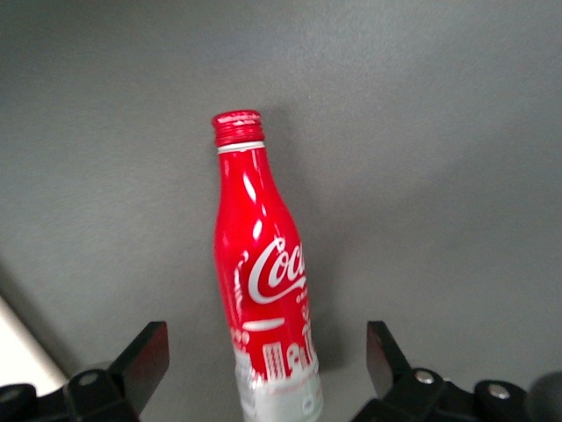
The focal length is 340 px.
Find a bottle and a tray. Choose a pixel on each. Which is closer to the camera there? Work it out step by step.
Bottle: pixel (262, 272), depth ≈ 17.8 cm
Tray: pixel (18, 346), depth ≈ 23.2 cm
Depths: 17.8 < 23.2
Closer: bottle
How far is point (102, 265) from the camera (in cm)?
22.9
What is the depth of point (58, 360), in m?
0.24
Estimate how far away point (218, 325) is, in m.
0.24
